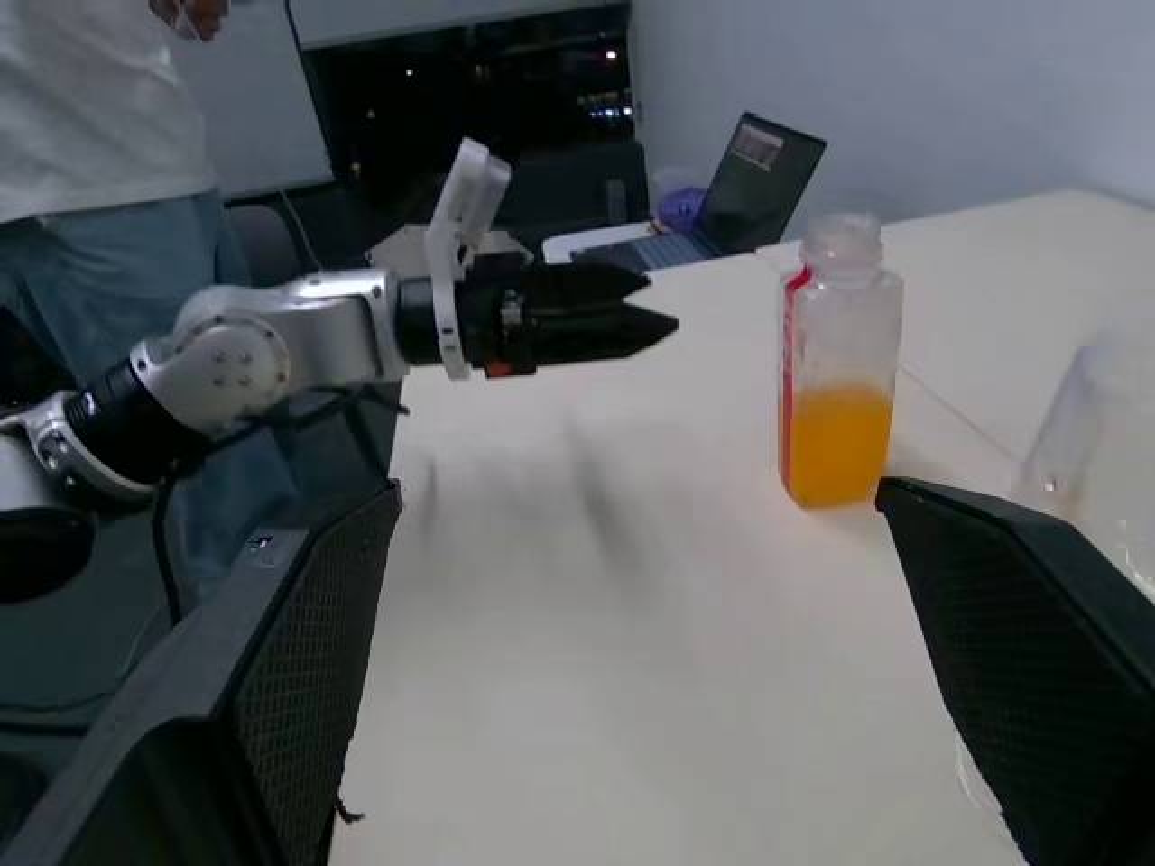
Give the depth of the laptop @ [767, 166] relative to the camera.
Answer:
112.1 cm
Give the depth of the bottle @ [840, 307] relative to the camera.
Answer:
34.6 cm
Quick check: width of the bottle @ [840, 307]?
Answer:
5.8 cm
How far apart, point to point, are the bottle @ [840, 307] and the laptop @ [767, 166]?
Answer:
87.4 cm
